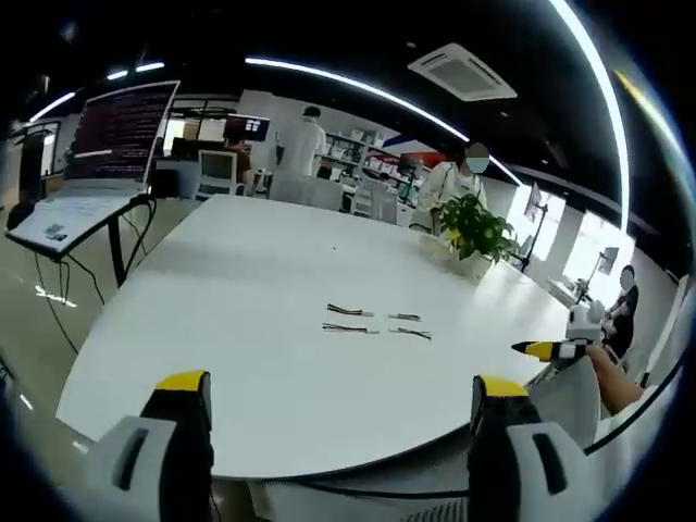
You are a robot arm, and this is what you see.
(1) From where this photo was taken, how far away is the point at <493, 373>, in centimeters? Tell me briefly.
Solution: The distance between the lens and the point at <493, 373> is 35.2 centimeters.
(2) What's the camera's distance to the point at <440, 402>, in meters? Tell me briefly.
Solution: The camera sees the point at <440, 402> at a depth of 0.274 meters.
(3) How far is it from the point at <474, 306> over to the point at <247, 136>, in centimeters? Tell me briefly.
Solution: From the point at <474, 306> to the point at <247, 136> it is 336.4 centimeters.
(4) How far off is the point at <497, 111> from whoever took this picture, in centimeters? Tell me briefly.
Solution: In camera coordinates, the point at <497, 111> has a depth of 245.9 centimeters.
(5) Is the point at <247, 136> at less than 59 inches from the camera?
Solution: No.
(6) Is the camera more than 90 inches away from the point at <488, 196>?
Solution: Yes.
